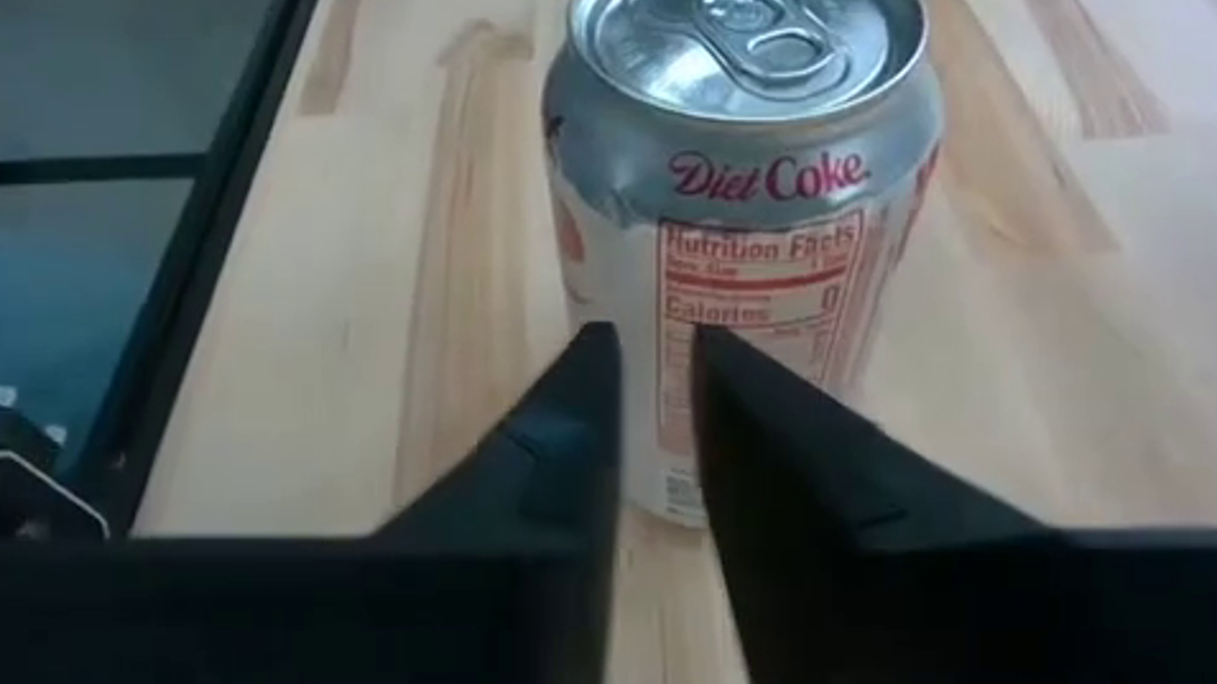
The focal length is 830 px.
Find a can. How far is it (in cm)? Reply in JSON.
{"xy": [743, 118], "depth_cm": 11.2}
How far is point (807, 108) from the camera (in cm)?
11.4
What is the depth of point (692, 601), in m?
0.183
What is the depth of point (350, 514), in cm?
20.3
